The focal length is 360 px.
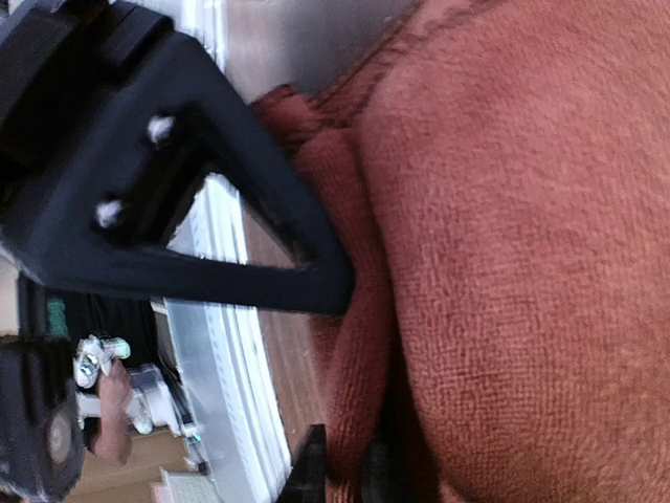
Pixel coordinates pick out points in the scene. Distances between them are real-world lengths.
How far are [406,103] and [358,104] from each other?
0.024 meters

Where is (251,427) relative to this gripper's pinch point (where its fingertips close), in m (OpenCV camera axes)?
(-0.069, 0.080, 0.148)

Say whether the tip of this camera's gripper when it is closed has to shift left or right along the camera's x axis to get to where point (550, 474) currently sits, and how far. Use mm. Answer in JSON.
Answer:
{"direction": "right", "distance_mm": 40}

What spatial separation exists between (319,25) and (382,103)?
54 mm

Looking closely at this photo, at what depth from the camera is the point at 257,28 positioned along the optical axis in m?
0.153

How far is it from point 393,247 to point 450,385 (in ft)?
0.108

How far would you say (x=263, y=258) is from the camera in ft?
0.567

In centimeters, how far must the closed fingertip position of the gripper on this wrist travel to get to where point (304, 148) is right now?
8.3

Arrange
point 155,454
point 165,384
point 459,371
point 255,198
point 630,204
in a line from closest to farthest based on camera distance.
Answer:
point 630,204
point 459,371
point 255,198
point 165,384
point 155,454

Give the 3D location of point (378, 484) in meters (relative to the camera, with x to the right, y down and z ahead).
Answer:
(0.008, 0.048, 0.062)

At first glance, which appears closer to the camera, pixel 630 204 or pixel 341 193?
pixel 630 204

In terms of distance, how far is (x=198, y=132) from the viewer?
8.2 cm

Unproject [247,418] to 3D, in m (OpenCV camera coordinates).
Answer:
(-0.070, 0.128, 0.243)

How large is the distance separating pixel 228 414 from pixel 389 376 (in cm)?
26.5

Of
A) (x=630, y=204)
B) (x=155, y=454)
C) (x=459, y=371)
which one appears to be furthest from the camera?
(x=155, y=454)

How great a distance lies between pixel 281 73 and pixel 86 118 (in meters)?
0.093

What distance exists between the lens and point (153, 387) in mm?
817

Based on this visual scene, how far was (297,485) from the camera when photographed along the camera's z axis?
0.203 feet

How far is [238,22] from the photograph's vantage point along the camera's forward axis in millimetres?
176

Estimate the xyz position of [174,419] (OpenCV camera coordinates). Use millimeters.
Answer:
(-439, 450, 796)

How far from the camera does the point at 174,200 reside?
0.099 metres

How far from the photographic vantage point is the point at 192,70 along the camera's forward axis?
0.071 m

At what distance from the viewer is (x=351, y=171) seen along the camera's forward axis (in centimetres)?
9.0

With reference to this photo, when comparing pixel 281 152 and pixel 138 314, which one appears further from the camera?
pixel 138 314

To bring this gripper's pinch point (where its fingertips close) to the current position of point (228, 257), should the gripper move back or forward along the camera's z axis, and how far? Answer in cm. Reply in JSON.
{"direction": "forward", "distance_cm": 12.9}

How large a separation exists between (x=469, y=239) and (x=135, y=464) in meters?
2.807

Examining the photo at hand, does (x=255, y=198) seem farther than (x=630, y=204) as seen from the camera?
Yes
